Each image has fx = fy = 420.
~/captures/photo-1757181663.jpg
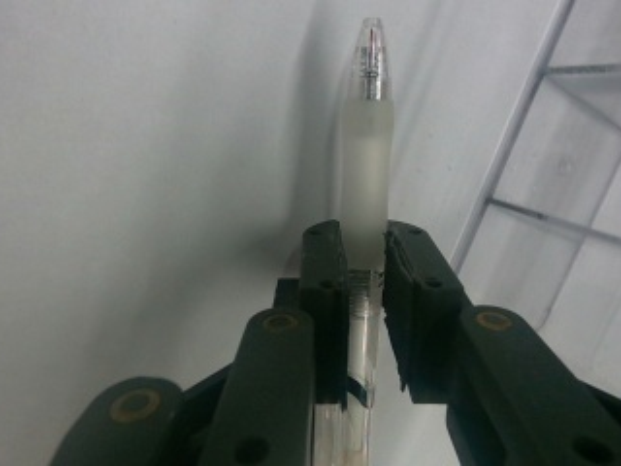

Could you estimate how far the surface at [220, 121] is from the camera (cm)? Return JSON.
{"result_cm": 9}
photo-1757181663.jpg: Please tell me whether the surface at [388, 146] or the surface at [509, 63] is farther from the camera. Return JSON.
{"result": "surface at [509, 63]"}
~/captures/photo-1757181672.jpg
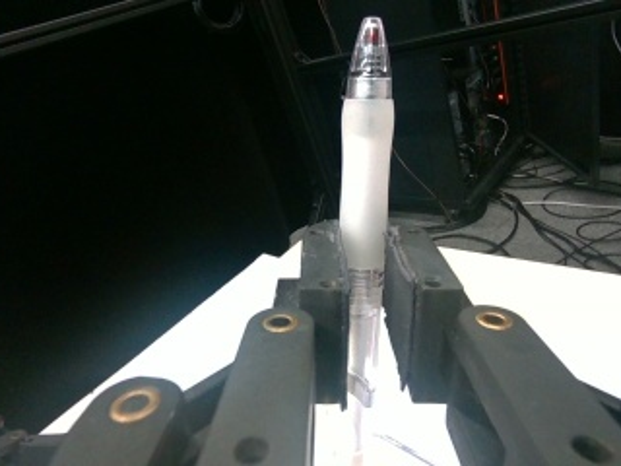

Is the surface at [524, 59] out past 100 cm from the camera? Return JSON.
{"result": true}
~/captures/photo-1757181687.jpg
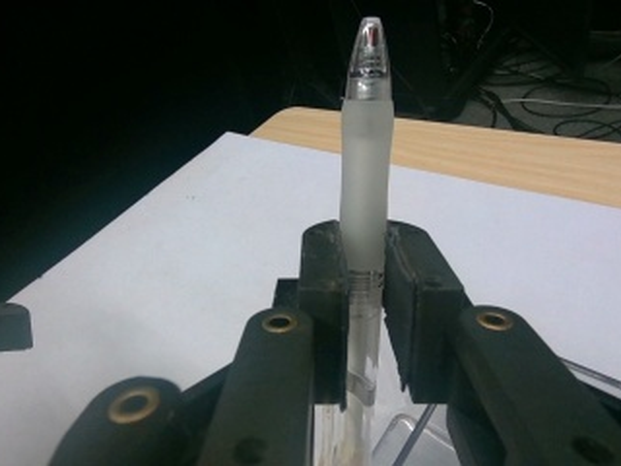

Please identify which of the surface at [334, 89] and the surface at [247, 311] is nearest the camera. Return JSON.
{"result": "surface at [247, 311]"}
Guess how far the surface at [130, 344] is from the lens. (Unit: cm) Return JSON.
{"result_cm": 29}
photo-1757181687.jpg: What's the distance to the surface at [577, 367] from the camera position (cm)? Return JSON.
{"result_cm": 19}
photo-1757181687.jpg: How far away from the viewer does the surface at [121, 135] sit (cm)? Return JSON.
{"result_cm": 86}
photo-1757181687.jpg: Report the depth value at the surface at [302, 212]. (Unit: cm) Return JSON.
{"result_cm": 34}
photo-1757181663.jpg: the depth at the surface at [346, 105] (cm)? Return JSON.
{"result_cm": 8}
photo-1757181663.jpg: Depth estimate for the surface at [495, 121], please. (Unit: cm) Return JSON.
{"result_cm": 13}
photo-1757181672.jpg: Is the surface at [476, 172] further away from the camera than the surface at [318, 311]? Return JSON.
{"result": true}
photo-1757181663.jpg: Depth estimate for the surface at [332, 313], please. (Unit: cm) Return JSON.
{"result_cm": 7}
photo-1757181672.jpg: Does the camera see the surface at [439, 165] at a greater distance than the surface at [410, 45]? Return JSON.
{"result": true}
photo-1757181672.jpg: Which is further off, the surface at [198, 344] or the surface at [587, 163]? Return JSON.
{"result": "surface at [587, 163]"}
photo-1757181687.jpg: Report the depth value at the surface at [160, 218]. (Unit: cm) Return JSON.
{"result_cm": 40}
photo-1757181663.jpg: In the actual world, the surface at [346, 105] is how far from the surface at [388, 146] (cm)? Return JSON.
{"result_cm": 1}
